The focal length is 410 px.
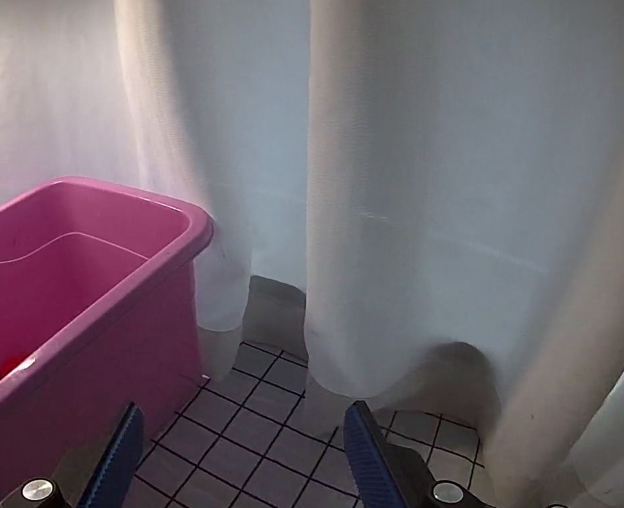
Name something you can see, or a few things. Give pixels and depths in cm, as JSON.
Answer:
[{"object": "tub", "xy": [110, 316], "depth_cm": 21.5}]

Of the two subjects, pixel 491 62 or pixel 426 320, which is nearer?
pixel 491 62

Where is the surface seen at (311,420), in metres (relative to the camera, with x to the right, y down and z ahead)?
(0.002, 0.148, 0.345)

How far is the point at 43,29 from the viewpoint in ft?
0.994

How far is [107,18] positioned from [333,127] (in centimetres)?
27.2

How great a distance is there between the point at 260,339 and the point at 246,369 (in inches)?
1.72

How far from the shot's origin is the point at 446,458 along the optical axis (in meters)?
0.331

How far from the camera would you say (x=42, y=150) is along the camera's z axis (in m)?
0.366

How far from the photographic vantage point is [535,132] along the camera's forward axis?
22.8 cm

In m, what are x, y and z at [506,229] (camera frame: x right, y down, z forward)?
(0.140, -0.022, 0.270)

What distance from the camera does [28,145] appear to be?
13.78 inches

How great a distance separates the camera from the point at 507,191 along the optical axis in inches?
10.17

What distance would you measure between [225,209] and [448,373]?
0.246m

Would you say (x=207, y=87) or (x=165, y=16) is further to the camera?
(x=207, y=87)

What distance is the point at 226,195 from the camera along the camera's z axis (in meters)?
0.297

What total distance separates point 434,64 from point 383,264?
0.418 ft

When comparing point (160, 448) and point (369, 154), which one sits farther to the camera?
point (160, 448)

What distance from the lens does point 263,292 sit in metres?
0.413
